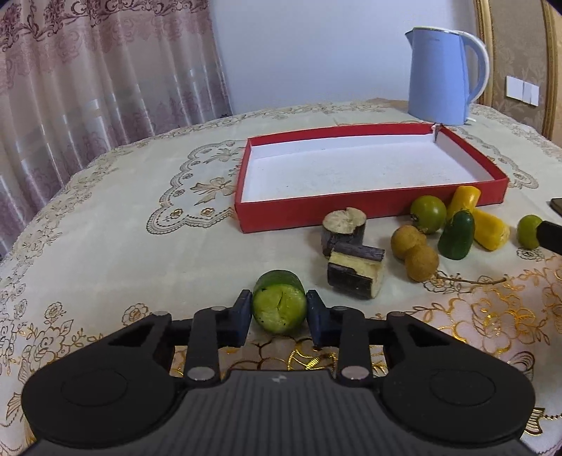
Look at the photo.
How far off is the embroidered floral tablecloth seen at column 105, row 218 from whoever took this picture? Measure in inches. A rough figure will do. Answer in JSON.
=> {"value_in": 13}
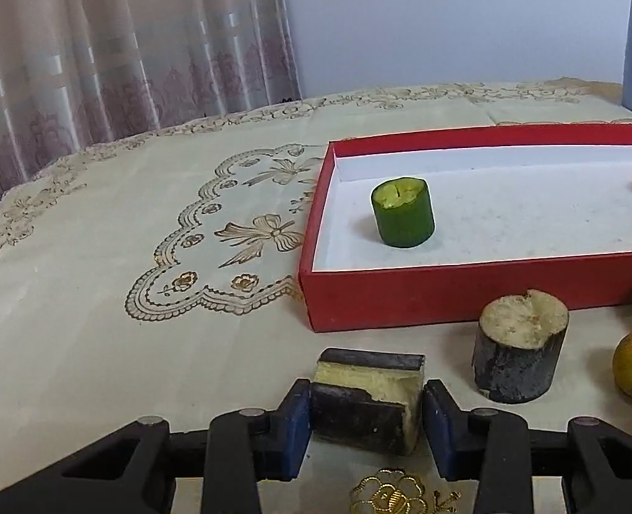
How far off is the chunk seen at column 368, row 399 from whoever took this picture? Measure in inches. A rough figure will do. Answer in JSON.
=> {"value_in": 5}
